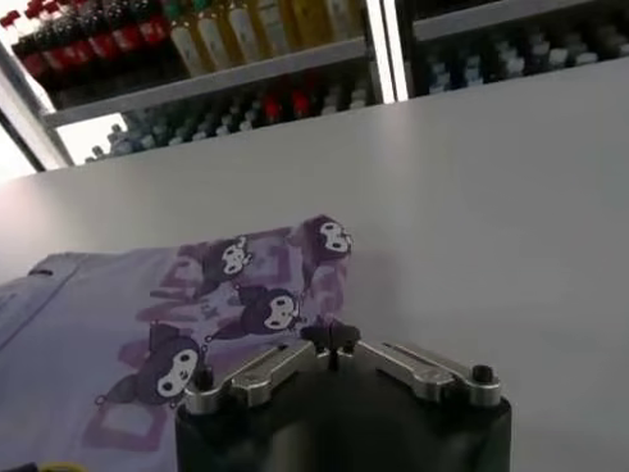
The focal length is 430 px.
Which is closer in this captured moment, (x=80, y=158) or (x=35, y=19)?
(x=35, y=19)

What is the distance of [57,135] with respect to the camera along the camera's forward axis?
6.536 ft

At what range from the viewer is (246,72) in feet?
3.196

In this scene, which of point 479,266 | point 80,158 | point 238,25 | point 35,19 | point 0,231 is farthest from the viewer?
point 80,158

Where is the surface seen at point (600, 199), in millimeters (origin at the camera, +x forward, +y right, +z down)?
(263, 179, -23)

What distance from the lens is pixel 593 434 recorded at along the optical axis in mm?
165

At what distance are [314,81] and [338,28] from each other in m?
0.252

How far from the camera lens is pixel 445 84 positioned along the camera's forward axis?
3.191 ft

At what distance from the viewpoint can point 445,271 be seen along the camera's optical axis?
9.97 inches

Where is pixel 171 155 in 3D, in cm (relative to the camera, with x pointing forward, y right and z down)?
(50.4, -17.0, -9.4)

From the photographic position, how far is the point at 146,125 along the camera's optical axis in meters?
1.284

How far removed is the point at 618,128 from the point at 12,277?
0.532m

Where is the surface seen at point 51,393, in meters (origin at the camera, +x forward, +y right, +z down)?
(0.253, -0.158, 0.094)

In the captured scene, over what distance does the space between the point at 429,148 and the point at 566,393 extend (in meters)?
0.231

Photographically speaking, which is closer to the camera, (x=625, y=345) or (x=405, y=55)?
(x=625, y=345)

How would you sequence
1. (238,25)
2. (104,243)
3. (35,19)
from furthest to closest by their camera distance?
(35,19) → (238,25) → (104,243)

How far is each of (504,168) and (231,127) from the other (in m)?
0.927

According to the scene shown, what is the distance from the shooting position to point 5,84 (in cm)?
188.1

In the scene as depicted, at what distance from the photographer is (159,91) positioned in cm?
103.9

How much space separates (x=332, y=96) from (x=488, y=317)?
955 mm

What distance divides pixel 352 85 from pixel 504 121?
2.702 ft

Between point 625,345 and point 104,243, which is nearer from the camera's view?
point 625,345

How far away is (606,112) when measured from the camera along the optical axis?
33.1 centimetres
